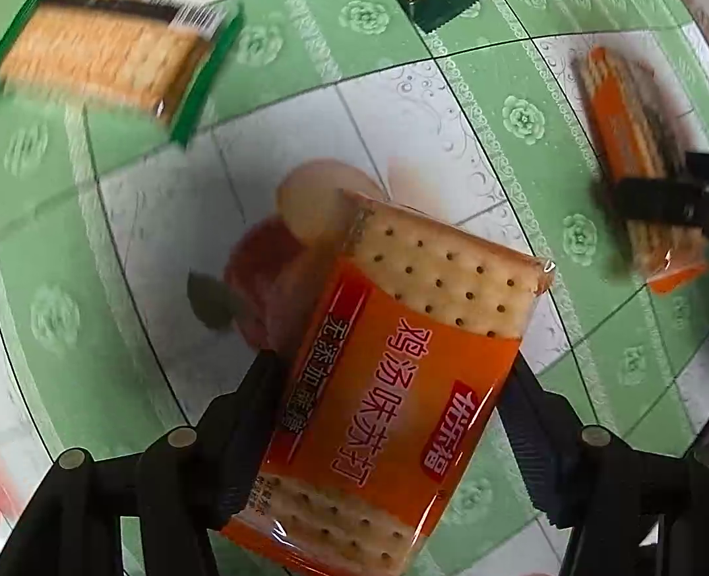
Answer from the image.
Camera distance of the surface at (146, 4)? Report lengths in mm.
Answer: 123mm
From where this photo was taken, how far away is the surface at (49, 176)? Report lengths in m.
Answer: 0.116m
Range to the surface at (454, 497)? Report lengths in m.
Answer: 0.141m
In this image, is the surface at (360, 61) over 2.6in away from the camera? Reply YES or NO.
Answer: YES
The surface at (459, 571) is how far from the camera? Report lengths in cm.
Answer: 13.8cm
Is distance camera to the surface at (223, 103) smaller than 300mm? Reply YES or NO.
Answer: YES
